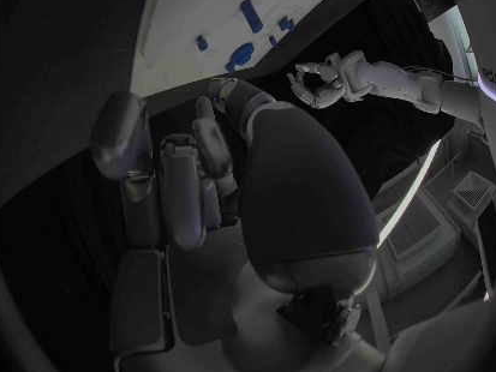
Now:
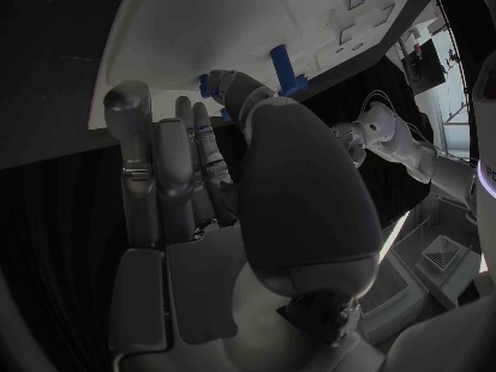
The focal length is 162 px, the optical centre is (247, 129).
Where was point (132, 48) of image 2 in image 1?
[154, 32]
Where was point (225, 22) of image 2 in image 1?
[200, 1]
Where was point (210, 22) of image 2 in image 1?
[192, 4]
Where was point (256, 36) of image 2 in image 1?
[224, 1]
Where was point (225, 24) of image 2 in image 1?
[200, 2]
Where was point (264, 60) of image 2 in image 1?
[238, 14]
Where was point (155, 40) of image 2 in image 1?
[165, 24]
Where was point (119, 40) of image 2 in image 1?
[146, 30]
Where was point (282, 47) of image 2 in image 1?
[247, 1]
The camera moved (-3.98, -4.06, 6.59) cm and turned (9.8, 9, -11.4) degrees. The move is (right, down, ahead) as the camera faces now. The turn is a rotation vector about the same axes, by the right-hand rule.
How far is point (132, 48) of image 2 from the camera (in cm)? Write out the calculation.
In image 1: (154, 32)
Lens distortion: too large to triangulate
Depth by eye ≈ 7.0 cm
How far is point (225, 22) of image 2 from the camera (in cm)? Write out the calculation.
In image 1: (200, 1)
Lens distortion: too large to triangulate
Depth by eye ≈ 8.9 cm
